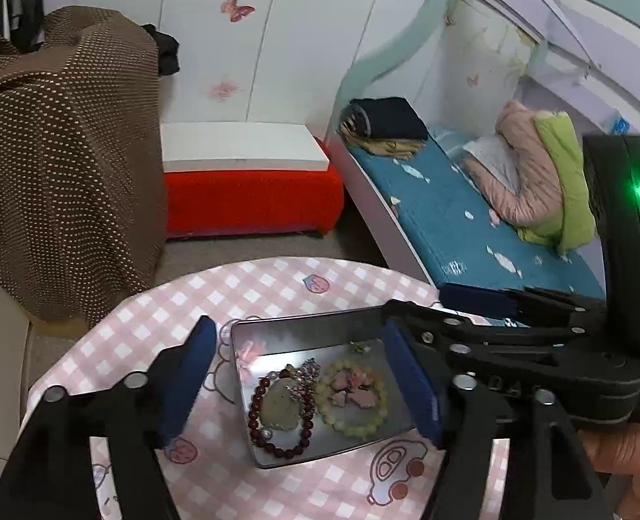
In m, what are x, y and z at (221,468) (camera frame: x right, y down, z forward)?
(-0.067, 0.152, 0.172)

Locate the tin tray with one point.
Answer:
[306, 328]

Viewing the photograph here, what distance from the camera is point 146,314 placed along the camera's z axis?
23.1 centimetres

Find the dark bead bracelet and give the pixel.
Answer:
(283, 412)

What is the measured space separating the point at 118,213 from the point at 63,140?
183mm

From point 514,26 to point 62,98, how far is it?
1908mm

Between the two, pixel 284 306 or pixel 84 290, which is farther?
pixel 84 290

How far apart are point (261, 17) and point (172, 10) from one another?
331mm

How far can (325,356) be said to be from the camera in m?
0.252

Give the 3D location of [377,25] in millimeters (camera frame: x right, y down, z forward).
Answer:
(253, -945, 943)

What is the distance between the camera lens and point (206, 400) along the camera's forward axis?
20.3cm

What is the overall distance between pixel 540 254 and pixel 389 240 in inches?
28.56

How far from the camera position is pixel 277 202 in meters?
1.099

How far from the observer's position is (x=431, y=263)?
2.687 feet

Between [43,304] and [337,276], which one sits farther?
[43,304]

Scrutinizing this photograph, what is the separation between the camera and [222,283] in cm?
27.5

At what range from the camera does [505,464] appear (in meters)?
0.212

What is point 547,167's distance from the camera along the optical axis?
2.997ft

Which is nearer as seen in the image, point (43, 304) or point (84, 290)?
point (84, 290)
